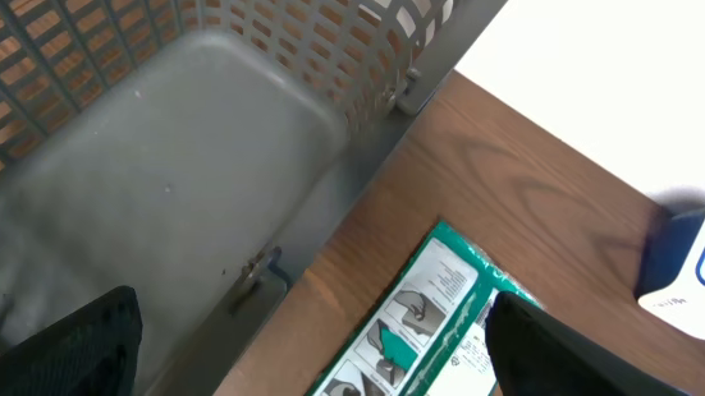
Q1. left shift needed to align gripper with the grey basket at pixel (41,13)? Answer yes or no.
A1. Yes.

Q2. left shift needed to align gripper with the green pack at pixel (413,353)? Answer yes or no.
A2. No.

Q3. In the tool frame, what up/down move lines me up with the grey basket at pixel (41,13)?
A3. 3.9 cm up.

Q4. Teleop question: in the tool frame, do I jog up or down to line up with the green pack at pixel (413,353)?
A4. Down.

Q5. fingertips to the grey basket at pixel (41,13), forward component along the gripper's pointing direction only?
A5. 26.1 cm.

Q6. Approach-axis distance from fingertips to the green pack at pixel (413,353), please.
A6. 20.4 cm.

